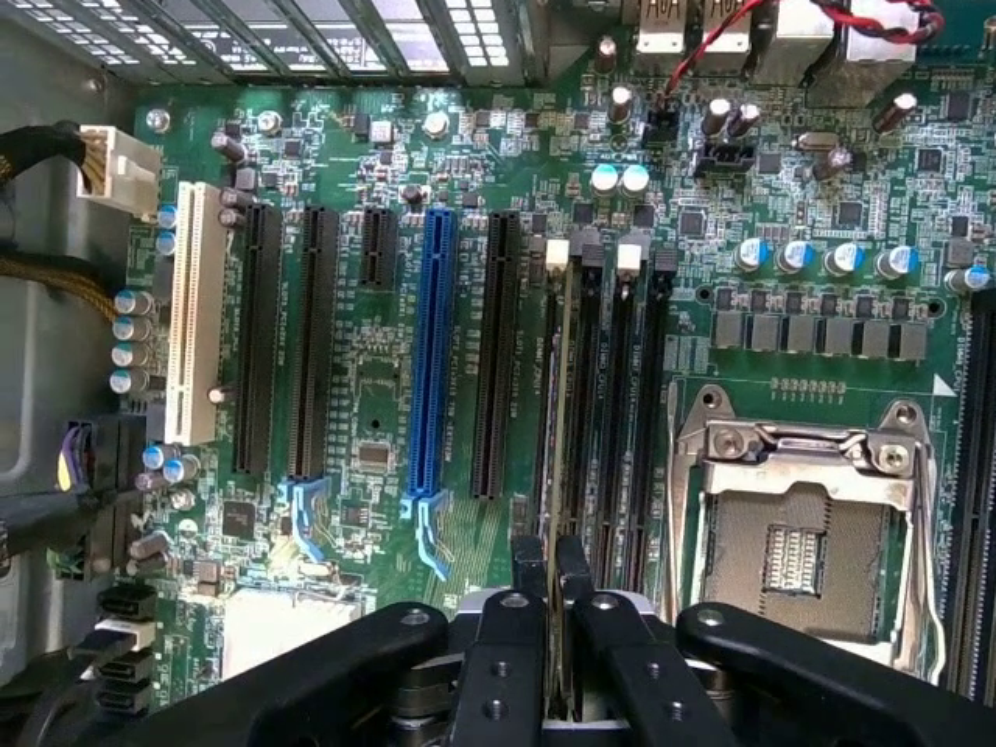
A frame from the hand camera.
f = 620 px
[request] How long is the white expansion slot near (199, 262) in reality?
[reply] 8.5 centimeters
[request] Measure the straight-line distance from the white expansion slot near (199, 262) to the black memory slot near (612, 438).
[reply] 14.3 centimeters
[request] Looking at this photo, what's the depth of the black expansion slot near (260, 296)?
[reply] 20.2 centimeters
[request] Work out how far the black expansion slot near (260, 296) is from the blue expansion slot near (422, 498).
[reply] 8.6 centimeters
